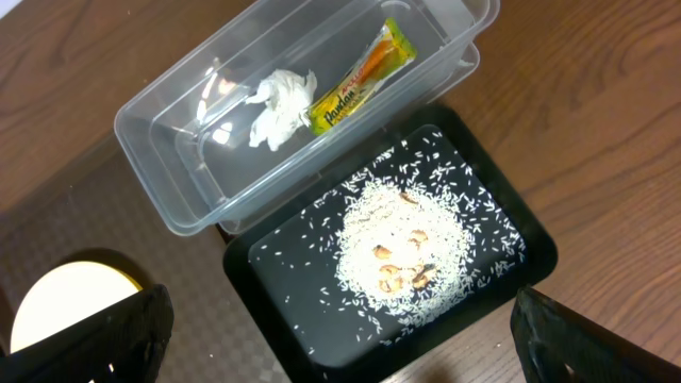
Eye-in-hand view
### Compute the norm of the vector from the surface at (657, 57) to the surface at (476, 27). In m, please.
~0.22 m

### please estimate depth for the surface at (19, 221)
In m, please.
~0.43 m

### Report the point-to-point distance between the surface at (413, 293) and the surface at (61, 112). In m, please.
~0.48 m

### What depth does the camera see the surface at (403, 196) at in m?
~0.36 m

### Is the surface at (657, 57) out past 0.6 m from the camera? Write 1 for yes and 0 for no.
0

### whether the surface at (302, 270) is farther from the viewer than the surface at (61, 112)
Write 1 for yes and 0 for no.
0

